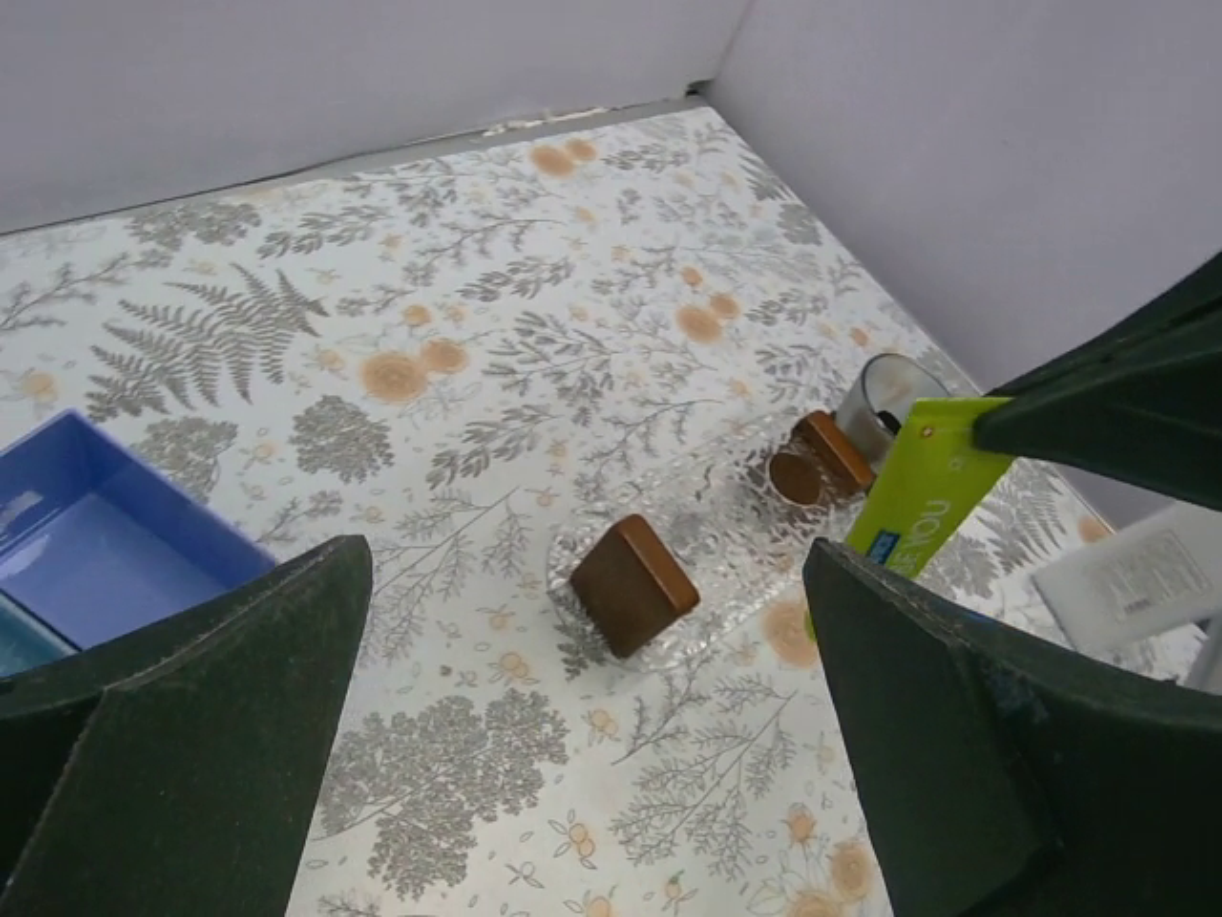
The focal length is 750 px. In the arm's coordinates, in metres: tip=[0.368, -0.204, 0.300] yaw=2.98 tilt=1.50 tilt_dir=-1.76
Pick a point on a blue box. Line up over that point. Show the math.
Blue box: at (107, 553)
Going straight down, the gripper lands at: (391, 812)
Offset right in the picture ≈ -0.158 m
Offset up in the picture ≈ 0.106 m
Picture right, in the arm's axes = (cos(yaw), sin(yaw)) = (cos(2.98), sin(2.98)) = (-0.987, 0.161)
Picture up, in the arm's axes = (-sin(yaw), cos(yaw)) = (-0.161, -0.987)
Move = offset right × picture right + offset up × picture up = -0.158 × (-0.987, 0.161) + 0.106 × (-0.161, -0.987) = (0.139, -0.130) m
Goal = tip + move = (0.368, -0.204) + (0.139, -0.130) = (0.507, -0.334) m
Length of the move = √(0.139² + (-0.130)²) = 0.190 m
Lined up to begin with (within 0.02 m)? 0.190 ≥ 0.02, so no
